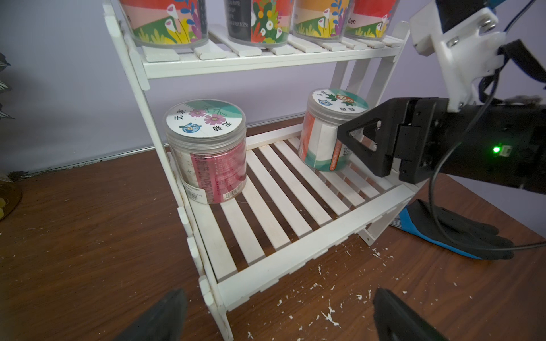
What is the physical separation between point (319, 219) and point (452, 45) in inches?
7.44

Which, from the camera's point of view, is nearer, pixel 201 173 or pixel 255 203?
pixel 201 173

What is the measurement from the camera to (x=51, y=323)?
249 millimetres

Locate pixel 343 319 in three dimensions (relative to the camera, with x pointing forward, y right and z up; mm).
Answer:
(281, 102, -184)

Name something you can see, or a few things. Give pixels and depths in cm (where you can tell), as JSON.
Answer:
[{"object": "blue-and-black glove", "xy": [455, 233]}, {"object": "pink-flower jar", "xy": [206, 147], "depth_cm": 18.1}, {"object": "shelf", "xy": [295, 256], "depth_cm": 18.7}]

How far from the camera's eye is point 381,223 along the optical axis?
330 millimetres

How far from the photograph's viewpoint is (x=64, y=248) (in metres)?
0.315

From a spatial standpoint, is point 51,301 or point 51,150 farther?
point 51,150

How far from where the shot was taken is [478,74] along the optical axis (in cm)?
15.1

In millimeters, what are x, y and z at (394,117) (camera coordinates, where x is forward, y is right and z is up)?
(170, 107, 56)

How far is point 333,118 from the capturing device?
24.7cm

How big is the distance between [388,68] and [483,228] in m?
0.403

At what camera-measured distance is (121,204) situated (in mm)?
381

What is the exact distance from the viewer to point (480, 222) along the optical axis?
0.435 metres

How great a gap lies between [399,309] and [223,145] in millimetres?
169

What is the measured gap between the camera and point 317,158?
288mm

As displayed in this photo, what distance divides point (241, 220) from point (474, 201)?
59.9cm

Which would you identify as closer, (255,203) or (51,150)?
(255,203)
